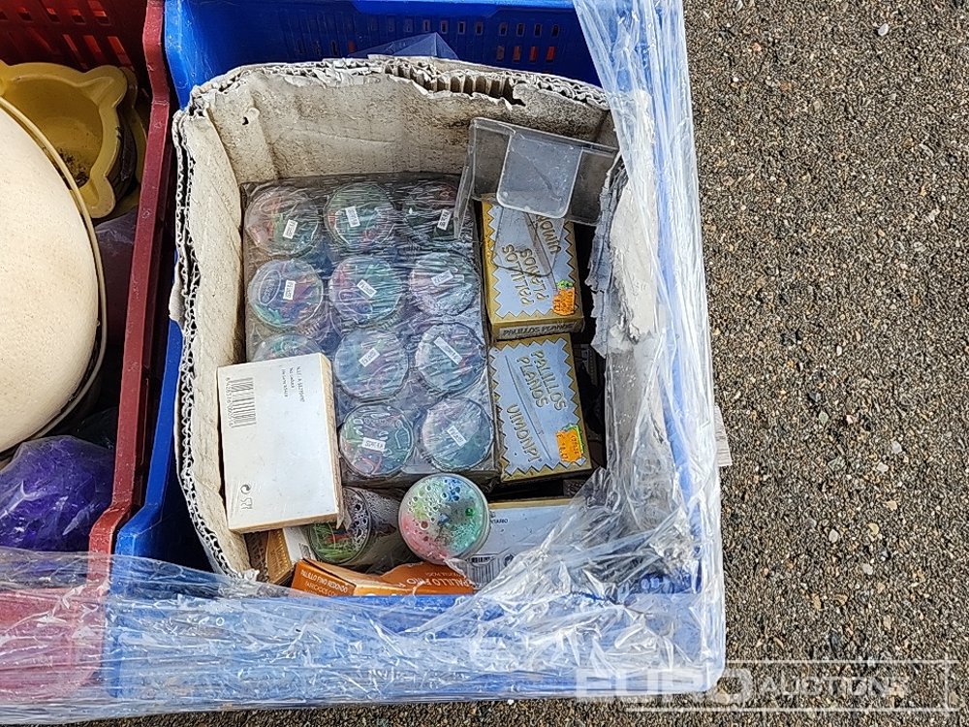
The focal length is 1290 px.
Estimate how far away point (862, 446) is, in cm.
96.3
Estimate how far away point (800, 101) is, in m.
1.042
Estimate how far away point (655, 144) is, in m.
0.762
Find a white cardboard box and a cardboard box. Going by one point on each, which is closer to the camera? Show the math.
White cardboard box: at (278, 443), depth ≈ 76.8 cm
Cardboard box: at (319, 151), depth ≈ 85.0 cm
Comparison: 76.8 < 85.0
Answer: white cardboard box
